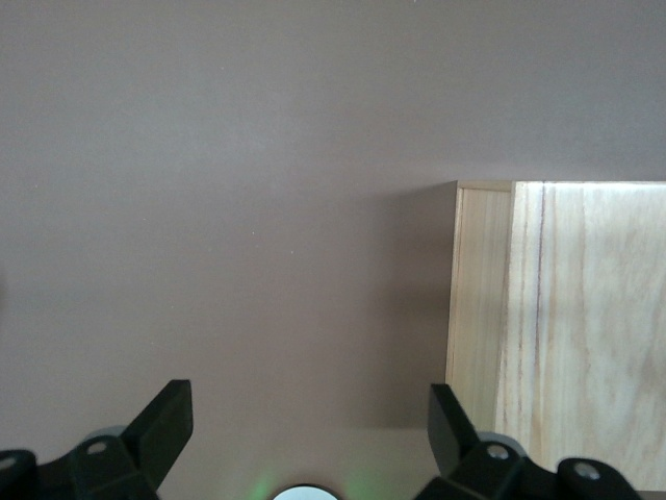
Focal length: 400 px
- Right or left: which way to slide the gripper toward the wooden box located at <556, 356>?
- right
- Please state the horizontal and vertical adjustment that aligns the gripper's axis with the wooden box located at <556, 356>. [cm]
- right: 24.4 centimetres; down: 6.9 centimetres
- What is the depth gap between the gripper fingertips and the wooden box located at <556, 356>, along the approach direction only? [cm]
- 25.7 centimetres
